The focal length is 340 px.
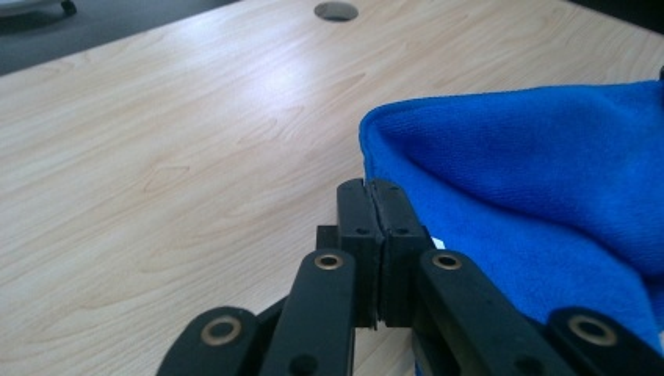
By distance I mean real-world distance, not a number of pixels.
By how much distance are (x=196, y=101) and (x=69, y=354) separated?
0.614 ft

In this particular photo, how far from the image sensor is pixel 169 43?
12.65 inches

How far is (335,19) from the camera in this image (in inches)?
14.36

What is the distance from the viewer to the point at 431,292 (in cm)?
6.5

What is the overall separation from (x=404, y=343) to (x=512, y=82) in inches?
10.19

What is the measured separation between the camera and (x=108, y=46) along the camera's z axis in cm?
31.4

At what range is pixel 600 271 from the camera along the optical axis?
0.17 m

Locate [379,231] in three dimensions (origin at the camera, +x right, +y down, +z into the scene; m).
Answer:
(0.012, 0.011, 0.084)

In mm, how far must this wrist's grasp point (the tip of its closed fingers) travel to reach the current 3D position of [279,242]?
97

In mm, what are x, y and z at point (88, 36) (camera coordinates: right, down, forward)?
(-993, -615, 1370)

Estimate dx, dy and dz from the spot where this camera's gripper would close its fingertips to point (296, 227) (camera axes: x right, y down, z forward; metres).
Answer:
(-0.031, 0.017, 0.091)

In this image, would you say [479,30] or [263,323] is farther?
[479,30]

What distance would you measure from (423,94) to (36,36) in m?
1.72

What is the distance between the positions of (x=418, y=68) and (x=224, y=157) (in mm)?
196

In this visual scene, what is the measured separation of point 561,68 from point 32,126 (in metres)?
0.46

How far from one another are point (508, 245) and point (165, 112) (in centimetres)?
25.4

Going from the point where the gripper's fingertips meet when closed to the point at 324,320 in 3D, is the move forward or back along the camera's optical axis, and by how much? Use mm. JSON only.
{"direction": "back", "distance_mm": 58}

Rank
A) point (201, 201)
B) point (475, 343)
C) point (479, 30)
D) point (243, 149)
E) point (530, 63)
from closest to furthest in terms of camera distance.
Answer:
point (475, 343) < point (201, 201) < point (243, 149) < point (530, 63) < point (479, 30)

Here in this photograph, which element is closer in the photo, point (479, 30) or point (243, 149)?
point (243, 149)

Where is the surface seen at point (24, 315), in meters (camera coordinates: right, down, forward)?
(-0.152, 0.063, 0.167)

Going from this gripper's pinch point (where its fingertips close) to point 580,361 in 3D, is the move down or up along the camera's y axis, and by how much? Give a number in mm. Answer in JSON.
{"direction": "down", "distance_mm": 19}

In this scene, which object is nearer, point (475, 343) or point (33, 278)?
point (475, 343)

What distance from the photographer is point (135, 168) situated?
0.23 meters

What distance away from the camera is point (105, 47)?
0.31 meters

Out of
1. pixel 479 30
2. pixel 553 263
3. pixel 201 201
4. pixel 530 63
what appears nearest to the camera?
pixel 553 263

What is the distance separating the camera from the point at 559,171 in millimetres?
184

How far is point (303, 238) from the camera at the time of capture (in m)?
0.20
